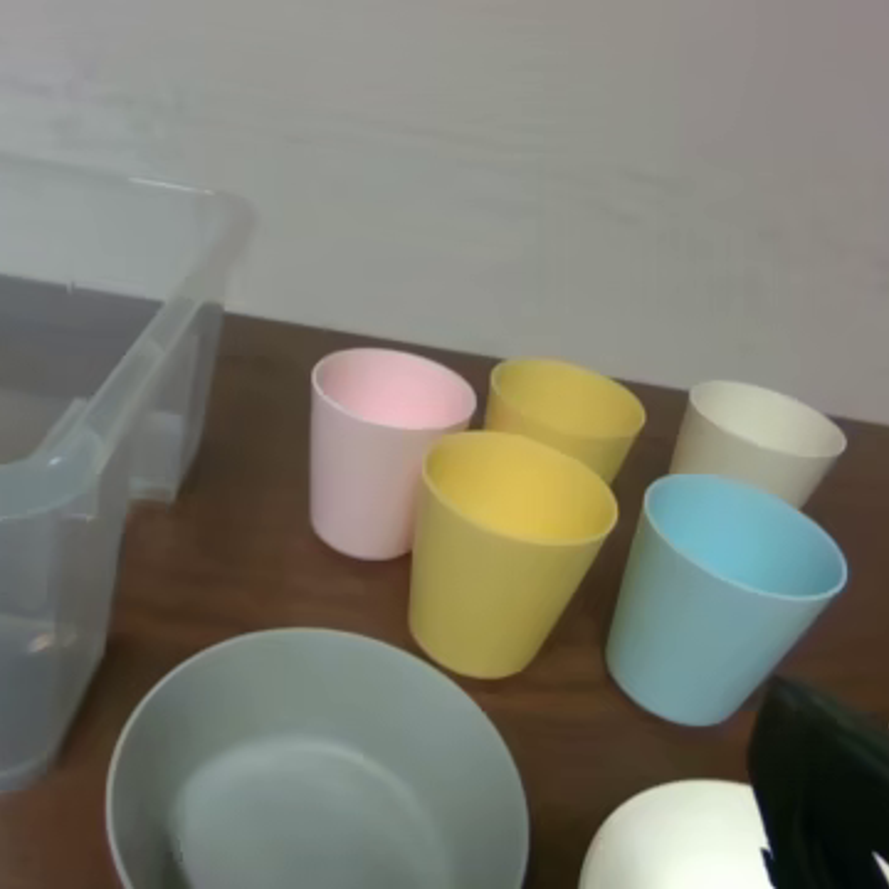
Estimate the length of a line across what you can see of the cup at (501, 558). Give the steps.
Physical size: about 6.4 cm
Opposite edges: (421, 512), (569, 597)
Size in pixels = sqrt((569 - 421)^2 + (597 - 512)^2) = 171 px
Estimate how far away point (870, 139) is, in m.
0.539
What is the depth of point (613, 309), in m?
0.605
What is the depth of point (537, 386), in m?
0.414
